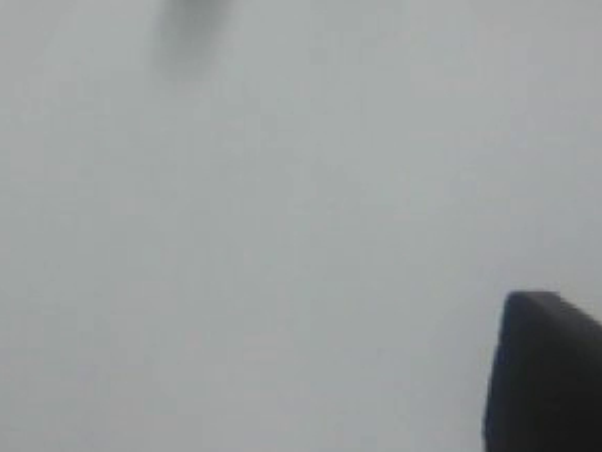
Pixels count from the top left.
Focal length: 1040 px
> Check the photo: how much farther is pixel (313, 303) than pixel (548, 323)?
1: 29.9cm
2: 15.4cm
1
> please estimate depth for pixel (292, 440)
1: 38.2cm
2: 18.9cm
1
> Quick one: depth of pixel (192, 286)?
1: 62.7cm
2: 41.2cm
2
